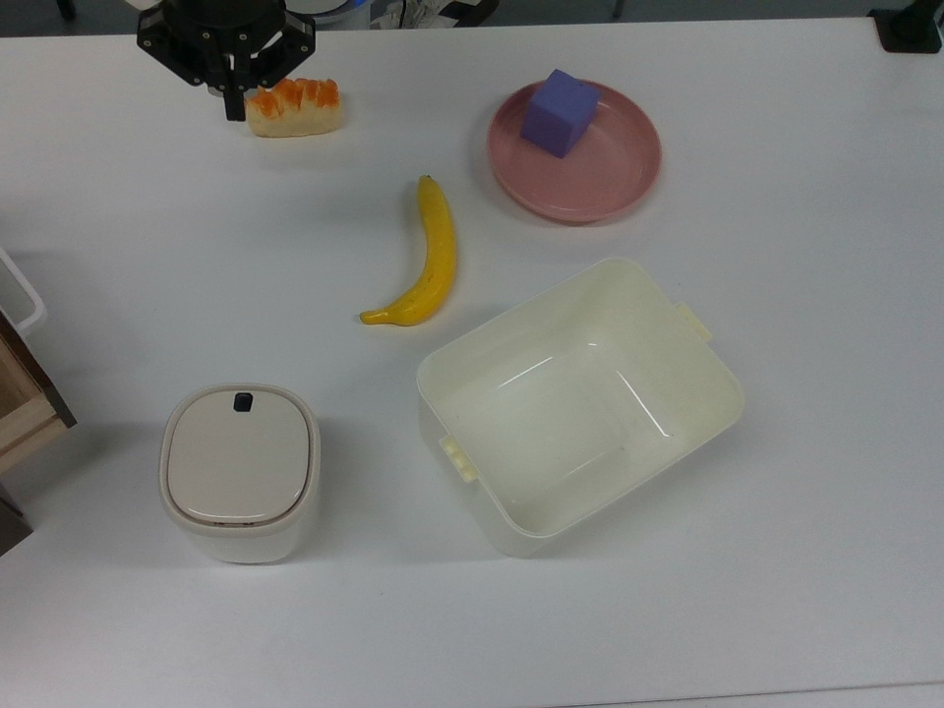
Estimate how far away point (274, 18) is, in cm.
60.3
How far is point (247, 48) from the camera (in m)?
0.618
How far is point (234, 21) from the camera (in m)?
0.571
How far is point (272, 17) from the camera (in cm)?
60.1
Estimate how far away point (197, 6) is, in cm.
55.9
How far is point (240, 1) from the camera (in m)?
0.559
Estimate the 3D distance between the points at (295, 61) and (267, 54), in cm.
3.4
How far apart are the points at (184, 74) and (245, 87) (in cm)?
4.6
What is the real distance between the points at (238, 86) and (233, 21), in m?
0.094
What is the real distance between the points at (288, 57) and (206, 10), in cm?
8.7
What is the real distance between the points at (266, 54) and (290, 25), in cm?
4.9
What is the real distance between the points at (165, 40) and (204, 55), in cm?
2.8
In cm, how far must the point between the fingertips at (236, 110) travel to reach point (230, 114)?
1.5
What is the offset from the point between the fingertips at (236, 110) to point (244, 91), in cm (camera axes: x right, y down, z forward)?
1.1, -0.6, -3.0
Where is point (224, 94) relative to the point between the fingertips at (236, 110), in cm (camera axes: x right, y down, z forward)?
-0.4, -0.3, -3.4
